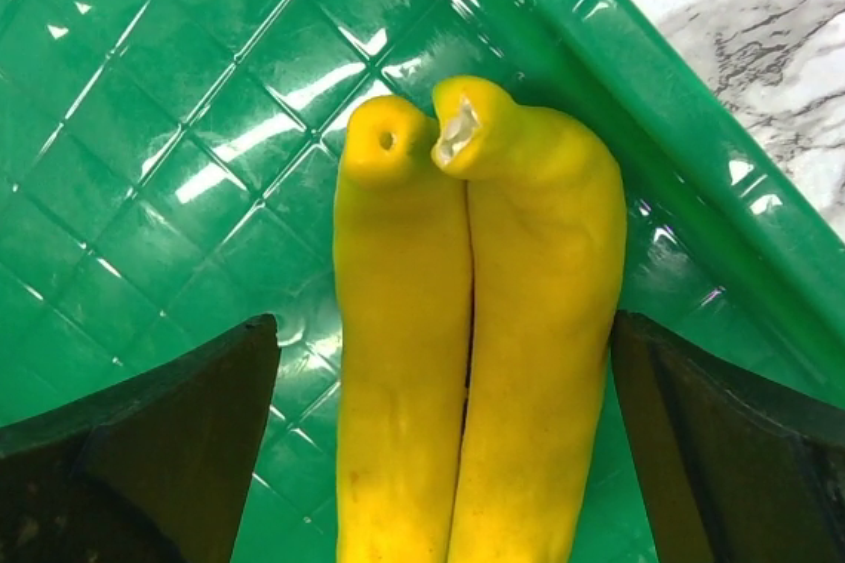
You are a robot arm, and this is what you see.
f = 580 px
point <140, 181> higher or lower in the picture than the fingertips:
Higher.
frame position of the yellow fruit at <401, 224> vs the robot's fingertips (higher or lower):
Higher.
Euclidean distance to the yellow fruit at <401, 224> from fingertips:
3.8 centimeters.
